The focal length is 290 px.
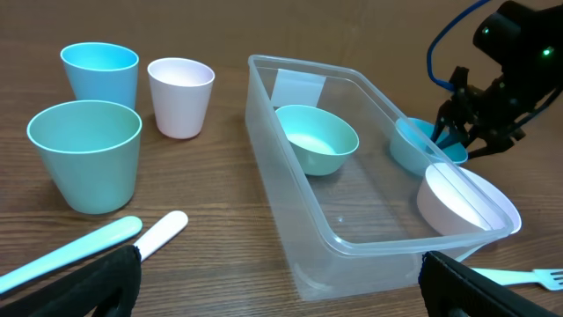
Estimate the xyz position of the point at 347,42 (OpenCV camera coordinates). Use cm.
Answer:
(14.3, -25.9, 63.2)

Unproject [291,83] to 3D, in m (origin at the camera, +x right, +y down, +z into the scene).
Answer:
(0.014, -0.116, 0.436)

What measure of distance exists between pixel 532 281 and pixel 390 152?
21.5 centimetres

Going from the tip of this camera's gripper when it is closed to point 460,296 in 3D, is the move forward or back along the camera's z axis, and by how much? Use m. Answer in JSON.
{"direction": "back", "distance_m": 0.021}

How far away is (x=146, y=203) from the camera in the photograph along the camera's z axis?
0.28 meters

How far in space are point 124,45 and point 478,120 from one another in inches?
23.62

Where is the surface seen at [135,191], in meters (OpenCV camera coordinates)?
(-0.152, 0.033, 0.293)

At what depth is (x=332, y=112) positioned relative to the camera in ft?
1.59

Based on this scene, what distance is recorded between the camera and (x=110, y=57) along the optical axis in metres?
0.35

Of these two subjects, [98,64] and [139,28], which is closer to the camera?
[98,64]

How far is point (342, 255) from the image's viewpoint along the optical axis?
186 millimetres

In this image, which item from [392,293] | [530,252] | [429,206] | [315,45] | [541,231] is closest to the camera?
[392,293]

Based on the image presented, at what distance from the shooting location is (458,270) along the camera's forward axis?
3.00 inches

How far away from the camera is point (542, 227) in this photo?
1.403 feet

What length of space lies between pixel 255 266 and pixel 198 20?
466 millimetres

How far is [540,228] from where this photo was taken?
424mm

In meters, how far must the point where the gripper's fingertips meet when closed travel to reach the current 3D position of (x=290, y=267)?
0.19

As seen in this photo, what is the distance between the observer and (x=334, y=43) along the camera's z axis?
627 millimetres

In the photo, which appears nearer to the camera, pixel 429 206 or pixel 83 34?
pixel 429 206

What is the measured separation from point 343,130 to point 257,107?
0.13 meters

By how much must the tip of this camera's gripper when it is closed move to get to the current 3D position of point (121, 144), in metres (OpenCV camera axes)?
(-0.123, -0.045, 0.124)

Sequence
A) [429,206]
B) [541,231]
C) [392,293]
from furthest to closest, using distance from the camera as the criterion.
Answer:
[541,231] > [429,206] > [392,293]

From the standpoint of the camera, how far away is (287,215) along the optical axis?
0.28m

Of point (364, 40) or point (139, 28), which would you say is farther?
point (364, 40)

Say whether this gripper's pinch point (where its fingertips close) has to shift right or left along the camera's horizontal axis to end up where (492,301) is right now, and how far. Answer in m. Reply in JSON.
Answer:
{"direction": "right", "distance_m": 0.048}

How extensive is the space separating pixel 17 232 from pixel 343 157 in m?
0.32

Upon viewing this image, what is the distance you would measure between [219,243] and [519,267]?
0.36 meters
